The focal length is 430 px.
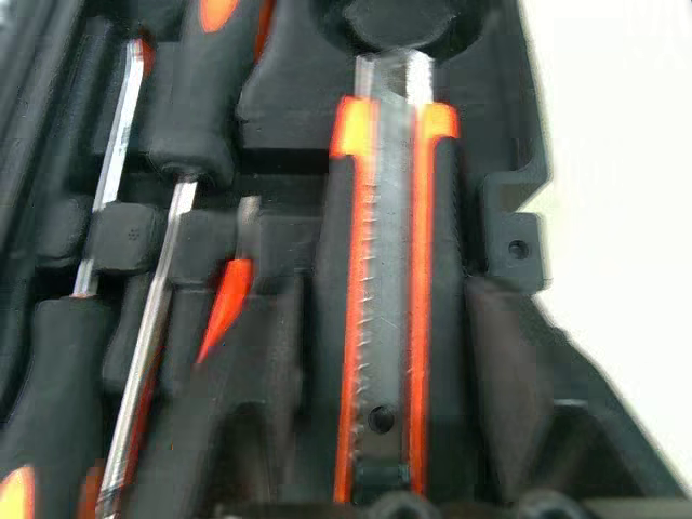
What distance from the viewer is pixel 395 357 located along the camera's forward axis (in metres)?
0.082

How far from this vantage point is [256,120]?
4.67 inches

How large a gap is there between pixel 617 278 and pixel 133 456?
0.442 feet

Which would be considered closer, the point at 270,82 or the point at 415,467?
the point at 415,467

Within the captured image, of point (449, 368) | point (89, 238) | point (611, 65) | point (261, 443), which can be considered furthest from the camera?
point (611, 65)

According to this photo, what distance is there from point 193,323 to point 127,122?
0.067 m

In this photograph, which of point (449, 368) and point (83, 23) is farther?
point (83, 23)

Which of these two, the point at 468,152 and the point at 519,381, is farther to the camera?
the point at 468,152

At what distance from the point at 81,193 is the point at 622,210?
0.519ft

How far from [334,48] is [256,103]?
3.0cm

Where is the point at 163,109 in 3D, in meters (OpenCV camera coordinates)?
(-0.055, -0.046, 0.128)

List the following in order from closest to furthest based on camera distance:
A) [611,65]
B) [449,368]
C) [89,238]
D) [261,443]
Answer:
[261,443], [449,368], [89,238], [611,65]

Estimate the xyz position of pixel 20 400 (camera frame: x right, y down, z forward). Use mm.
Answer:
(-76, 33, 99)

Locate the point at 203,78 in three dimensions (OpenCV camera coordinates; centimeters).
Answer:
(-4.1, -5.3, 12.3)

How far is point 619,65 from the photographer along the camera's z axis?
0.477 feet

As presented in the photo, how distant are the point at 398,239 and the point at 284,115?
0.053 m

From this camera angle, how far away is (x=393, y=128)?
0.320ft

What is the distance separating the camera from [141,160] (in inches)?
4.91

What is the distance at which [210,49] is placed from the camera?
0.126 metres

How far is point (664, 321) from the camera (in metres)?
0.116

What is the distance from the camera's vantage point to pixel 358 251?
8.8cm

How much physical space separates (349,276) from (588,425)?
47 mm

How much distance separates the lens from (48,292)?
0.113 m
